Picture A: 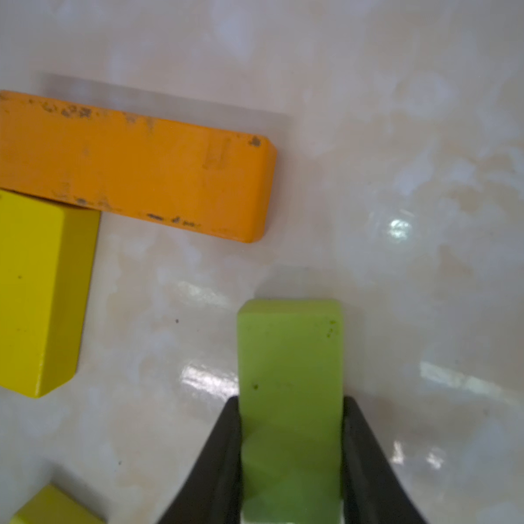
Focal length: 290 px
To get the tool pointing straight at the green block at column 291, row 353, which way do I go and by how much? left by 3 mm; up by 29 mm
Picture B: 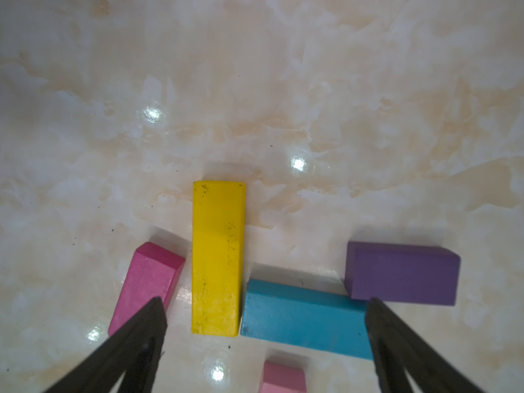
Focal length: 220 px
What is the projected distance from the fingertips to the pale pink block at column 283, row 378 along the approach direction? roughly 16 mm
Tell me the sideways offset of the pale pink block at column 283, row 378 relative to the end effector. right by 9 mm
